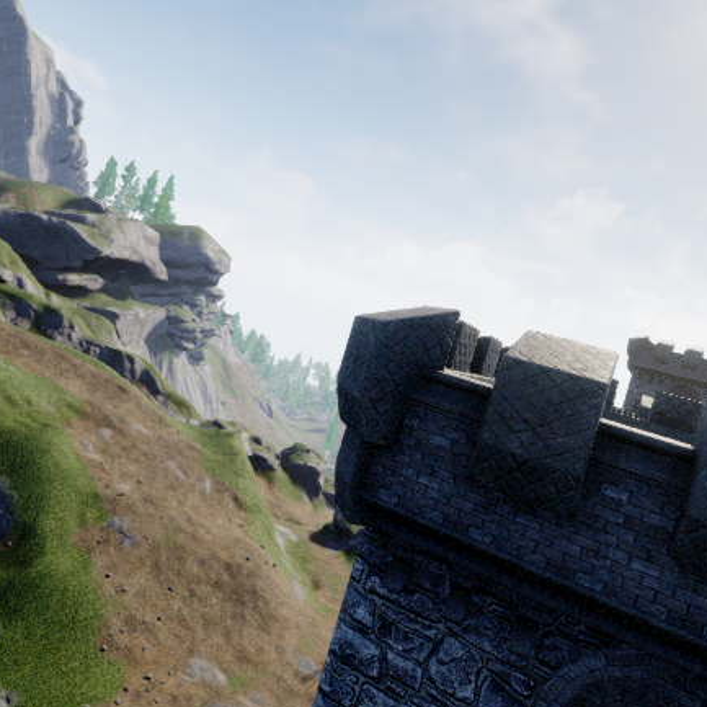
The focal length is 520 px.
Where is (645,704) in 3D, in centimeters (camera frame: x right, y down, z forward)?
(437, 522, 751)

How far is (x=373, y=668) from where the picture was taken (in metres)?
8.32

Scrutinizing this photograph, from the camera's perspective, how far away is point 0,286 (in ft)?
185

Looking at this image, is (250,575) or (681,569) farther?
(250,575)

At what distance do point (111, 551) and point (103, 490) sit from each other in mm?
4764

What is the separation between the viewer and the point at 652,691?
7.48 m

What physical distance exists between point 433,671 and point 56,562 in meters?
25.6

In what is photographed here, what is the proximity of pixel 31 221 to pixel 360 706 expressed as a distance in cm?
7900

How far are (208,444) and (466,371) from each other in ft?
121

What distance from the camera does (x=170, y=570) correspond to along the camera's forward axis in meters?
29.7

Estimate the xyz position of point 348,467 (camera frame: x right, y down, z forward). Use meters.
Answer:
(-0.03, 1.78, 8.23)

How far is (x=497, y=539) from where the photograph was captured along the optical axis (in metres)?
7.14

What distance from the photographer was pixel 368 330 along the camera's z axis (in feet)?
26.3

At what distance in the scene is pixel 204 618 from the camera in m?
27.8

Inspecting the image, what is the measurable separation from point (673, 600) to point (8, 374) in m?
42.2

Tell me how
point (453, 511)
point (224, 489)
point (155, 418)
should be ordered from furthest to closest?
point (155, 418) → point (224, 489) → point (453, 511)

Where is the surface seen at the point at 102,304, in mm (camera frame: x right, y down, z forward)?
(-35801, -7087, 79527)

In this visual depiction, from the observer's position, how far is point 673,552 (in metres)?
5.92

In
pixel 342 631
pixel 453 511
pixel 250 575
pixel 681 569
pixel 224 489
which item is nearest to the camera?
pixel 681 569

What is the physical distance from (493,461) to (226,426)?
45.9 m

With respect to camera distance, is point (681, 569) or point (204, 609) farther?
point (204, 609)

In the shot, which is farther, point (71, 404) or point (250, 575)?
point (71, 404)

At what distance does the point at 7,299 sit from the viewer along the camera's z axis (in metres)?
55.5
